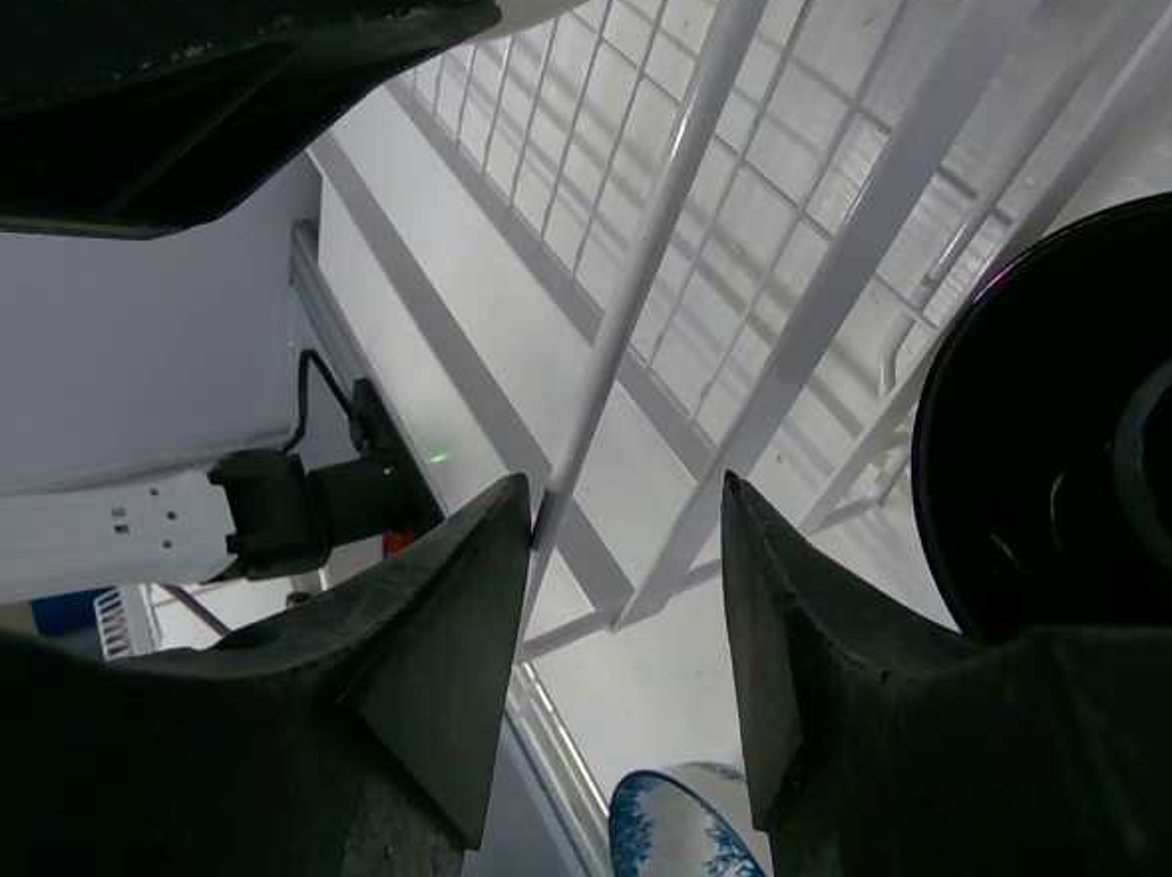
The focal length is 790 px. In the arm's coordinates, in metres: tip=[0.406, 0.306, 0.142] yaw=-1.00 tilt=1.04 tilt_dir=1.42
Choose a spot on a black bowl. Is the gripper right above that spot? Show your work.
Black bowl: at (1095, 460)
Going straight down, the gripper lands at: (624, 492)
Offset right in the picture ≈ 0.041 m
Offset up in the picture ≈ -0.004 m
Picture right, in the arm's axes = (cos(yaw), sin(yaw)) = (cos(-1.00), sin(-1.00)) = (0.540, -0.841)
Picture up, in the arm's axes = (-sin(yaw), cos(yaw)) = (0.841, 0.540)
Move = offset right × picture right + offset up × picture up = 0.041 × (0.540, -0.841) + (-0.004) × (0.841, 0.540) = (0.019, -0.037) m
Target = tip + move = (0.406, 0.306) + (0.019, -0.037) = (0.425, 0.269) m
Distance to move = √(0.019² + (-0.037)²) = 0.042 m
Lined up (within 0.02 m)? 0.042 ≥ 0.02, so no
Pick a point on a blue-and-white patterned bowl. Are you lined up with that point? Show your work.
Blue-and-white patterned bowl: at (679, 818)
Going straight down, the gripper lands at: (624, 492)
Offset right in the picture ≈ -0.102 m (measured in the arm's xy plane; from this camera angle, the point appears right of the landing spot)
Offset up in the picture ≈ -0.211 m
Picture right, in the arm's axes = (cos(yaw), sin(yaw)) = (cos(-1.00), sin(-1.00)) = (0.540, -0.841)
Picture up, in the arm's axes = (-sin(yaw), cos(yaw)) = (0.841, 0.540)
Move = offset right × picture right + offset up × picture up = -0.102 × (0.540, -0.841) + (-0.211) × (0.841, 0.540) = (-0.233, -0.028) m
Target = tip + move = (0.406, 0.306) + (-0.233, -0.028) = (0.173, 0.278) m
Distance to move = √((-0.233)² + (-0.028)²) = 0.235 m
Lined up (within 0.02 m)? 0.235 ≥ 0.02, so no
